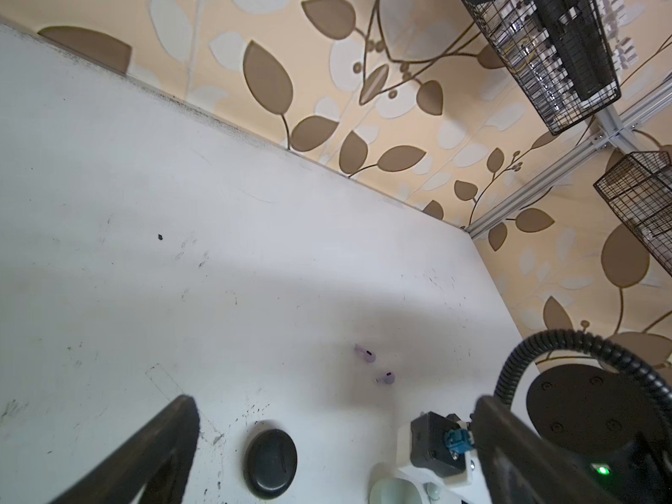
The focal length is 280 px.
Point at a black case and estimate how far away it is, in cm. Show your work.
Location: (270, 462)
Opposite edges: (244, 461), (296, 466)
Apparent span = √((296 − 244)² + (466 − 461)²) = 52 px
Actual span ≈ 4.7 cm
Distance from the camera = focal length × actual span ÷ apparent span = 280 × 4.7 ÷ 52 = 25.3 cm
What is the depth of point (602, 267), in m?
0.687
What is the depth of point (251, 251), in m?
0.377
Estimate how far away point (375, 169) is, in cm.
67.5
